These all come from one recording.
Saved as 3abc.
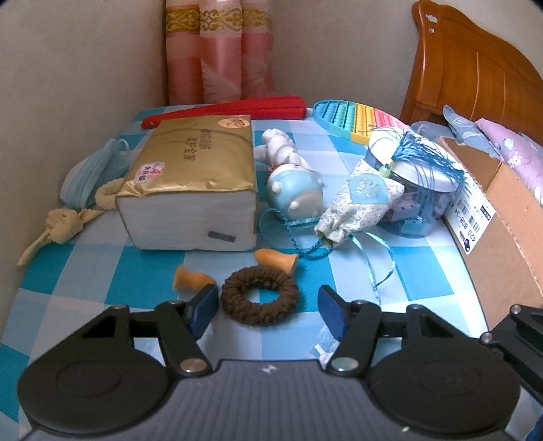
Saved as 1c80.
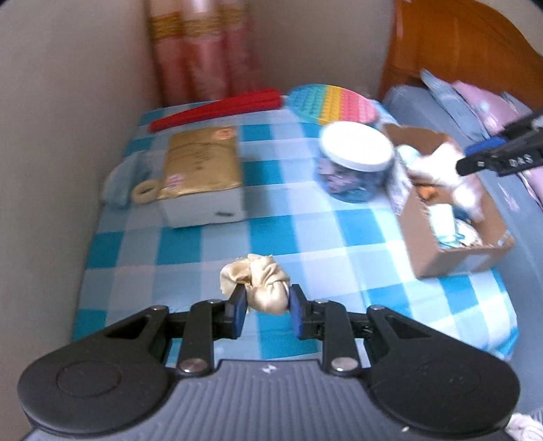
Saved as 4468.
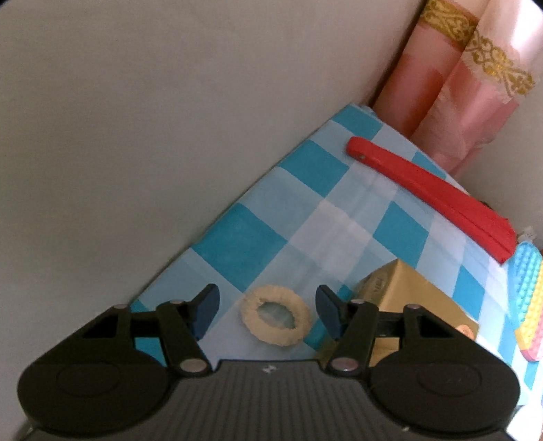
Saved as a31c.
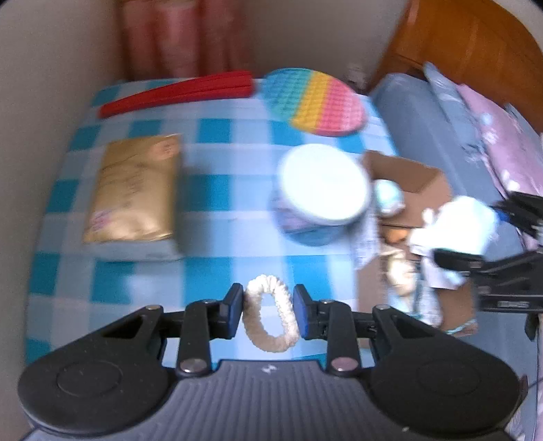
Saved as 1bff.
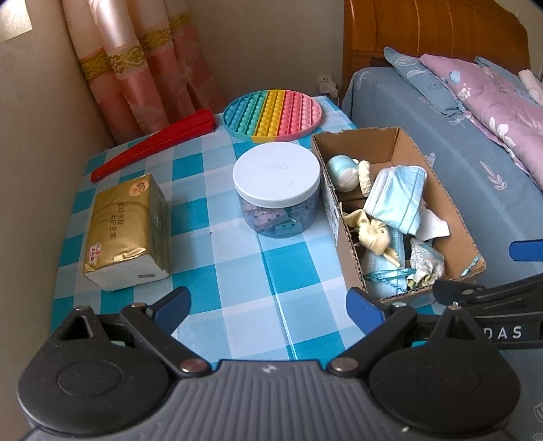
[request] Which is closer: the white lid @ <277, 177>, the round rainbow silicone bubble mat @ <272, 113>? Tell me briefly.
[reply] Closer: the white lid
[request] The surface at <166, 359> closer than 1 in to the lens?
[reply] nope
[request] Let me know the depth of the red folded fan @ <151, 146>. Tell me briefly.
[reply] About 17.7 in.
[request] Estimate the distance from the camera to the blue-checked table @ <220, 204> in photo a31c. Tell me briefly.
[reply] Maybe 12.2 in.
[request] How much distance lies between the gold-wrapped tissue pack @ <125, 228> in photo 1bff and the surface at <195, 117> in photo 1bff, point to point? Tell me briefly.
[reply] Approximately 11.7 in.
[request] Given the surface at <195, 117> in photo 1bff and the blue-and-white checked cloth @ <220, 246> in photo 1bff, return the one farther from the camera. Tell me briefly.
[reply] I think the surface at <195, 117> in photo 1bff.
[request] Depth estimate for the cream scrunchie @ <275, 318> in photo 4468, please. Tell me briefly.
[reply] Its depth is about 6.5 in.
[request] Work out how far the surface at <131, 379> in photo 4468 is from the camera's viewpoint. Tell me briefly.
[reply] About 1.9 in.
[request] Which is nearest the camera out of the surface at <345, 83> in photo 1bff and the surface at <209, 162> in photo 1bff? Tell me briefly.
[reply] Pretty sure it's the surface at <209, 162> in photo 1bff.
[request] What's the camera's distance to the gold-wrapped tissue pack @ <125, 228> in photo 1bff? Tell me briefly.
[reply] About 10.4 in.
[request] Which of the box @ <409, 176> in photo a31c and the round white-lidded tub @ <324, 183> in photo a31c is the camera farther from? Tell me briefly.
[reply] The farther one is the box.
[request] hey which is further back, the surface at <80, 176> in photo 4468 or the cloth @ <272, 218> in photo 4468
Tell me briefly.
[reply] That's the cloth @ <272, 218> in photo 4468.
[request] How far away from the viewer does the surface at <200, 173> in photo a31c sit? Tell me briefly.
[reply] Close to 12.9 in.
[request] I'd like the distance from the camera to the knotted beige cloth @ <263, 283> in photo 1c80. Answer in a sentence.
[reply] The knotted beige cloth @ <263, 283> in photo 1c80 sits about 5.9 in away.
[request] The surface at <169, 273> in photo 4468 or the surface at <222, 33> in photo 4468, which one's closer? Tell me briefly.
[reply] The surface at <222, 33> in photo 4468 is nearer.
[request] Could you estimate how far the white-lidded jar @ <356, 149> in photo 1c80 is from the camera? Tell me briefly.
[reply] 12.0 in, roughly.
